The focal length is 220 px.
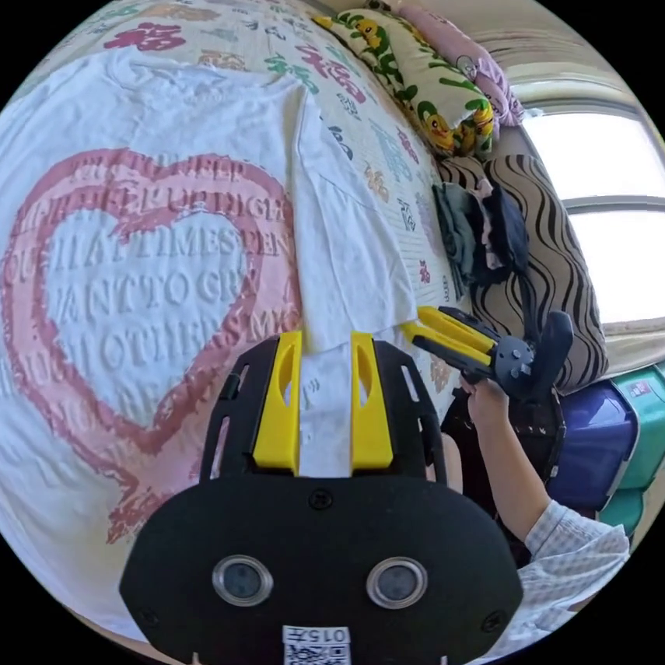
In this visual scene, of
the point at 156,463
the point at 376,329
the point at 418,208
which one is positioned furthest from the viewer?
the point at 418,208

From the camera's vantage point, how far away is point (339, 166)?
29.4 centimetres

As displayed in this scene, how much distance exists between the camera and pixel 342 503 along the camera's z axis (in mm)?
46

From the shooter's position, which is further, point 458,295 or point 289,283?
point 458,295

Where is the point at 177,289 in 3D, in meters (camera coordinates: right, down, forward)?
(-0.126, -0.034, 0.149)

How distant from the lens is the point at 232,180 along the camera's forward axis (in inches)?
7.04

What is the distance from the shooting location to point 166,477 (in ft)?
0.42

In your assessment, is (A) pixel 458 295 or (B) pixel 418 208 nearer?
(B) pixel 418 208

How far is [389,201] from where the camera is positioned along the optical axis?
1.323ft

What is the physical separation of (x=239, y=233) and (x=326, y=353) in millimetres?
162

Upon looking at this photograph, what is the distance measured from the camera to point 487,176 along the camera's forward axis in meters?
0.83

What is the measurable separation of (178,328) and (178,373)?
36 mm

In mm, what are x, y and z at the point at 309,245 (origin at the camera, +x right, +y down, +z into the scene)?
(-27, -102, 244)

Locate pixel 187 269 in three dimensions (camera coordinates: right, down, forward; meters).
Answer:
(-0.122, -0.053, 0.155)

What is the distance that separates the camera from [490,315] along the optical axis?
3.095 ft

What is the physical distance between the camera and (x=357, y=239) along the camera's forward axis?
0.31 meters

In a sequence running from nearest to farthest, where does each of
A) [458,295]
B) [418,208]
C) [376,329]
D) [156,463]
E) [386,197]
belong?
[156,463], [376,329], [386,197], [418,208], [458,295]

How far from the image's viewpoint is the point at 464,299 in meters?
0.87

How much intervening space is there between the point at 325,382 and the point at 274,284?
126 millimetres

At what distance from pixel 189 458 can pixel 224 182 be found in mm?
262

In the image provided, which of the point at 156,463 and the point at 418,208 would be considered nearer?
the point at 156,463

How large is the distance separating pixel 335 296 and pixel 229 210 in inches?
6.17

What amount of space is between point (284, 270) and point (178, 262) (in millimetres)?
106
